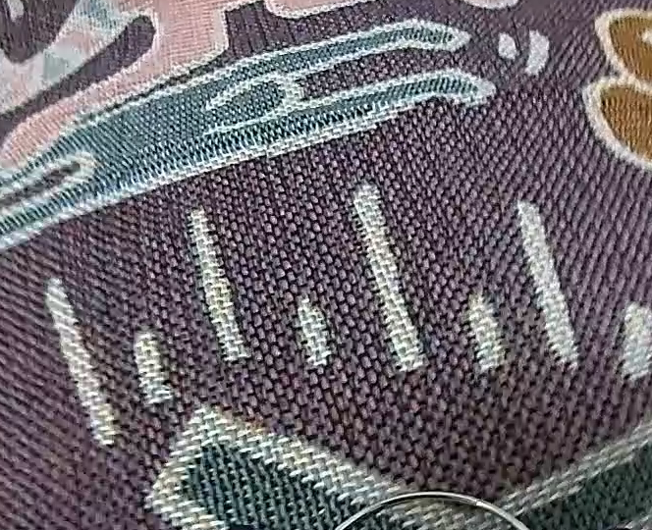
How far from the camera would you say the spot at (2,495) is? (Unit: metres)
0.132
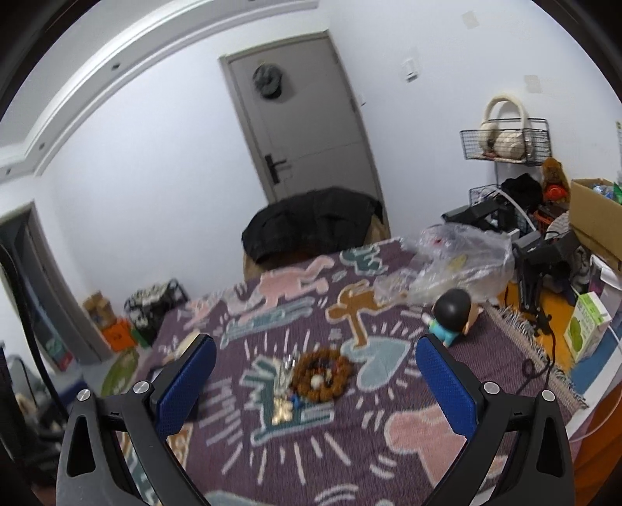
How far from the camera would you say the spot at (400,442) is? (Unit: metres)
0.214
